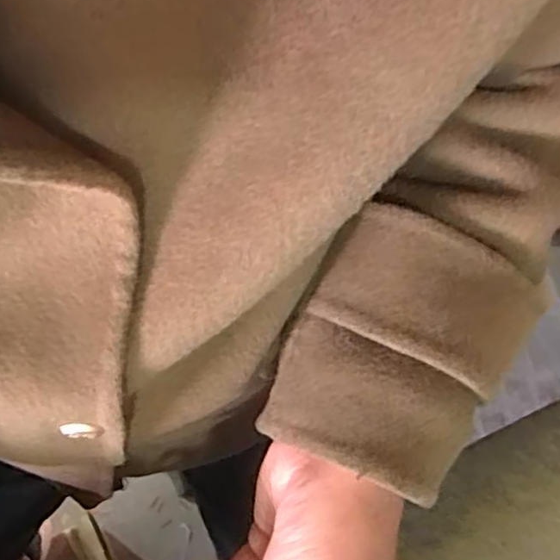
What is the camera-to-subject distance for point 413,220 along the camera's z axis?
261 mm

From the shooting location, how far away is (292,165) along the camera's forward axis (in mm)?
189

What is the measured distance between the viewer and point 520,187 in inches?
10.51

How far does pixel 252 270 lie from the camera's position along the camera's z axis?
20.1 centimetres

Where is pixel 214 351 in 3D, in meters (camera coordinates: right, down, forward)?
(-0.027, 0.029, 0.262)

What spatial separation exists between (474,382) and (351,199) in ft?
0.334

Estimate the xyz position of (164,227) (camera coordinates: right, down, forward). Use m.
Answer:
(-0.039, -0.016, 0.216)

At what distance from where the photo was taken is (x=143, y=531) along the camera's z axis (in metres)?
0.955

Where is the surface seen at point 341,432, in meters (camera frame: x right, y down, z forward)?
(0.022, 0.057, 0.242)

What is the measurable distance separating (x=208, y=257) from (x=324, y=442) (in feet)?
0.284

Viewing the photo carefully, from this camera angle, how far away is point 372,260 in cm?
26.6

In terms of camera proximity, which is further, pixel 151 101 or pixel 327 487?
pixel 327 487

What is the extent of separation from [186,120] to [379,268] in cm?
10.3

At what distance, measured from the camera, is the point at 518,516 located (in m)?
0.332

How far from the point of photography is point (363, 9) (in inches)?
6.75

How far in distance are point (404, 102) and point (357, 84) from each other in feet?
0.043

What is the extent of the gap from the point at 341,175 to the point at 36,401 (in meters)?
0.127

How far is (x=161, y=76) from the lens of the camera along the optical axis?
0.591 feet

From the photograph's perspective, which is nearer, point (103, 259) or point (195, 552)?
point (103, 259)

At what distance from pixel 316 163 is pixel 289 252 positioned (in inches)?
1.10

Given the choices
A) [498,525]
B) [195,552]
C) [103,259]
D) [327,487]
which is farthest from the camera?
[195,552]

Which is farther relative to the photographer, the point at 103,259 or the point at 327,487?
the point at 327,487

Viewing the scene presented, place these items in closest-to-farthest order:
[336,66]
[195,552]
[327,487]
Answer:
[336,66], [327,487], [195,552]
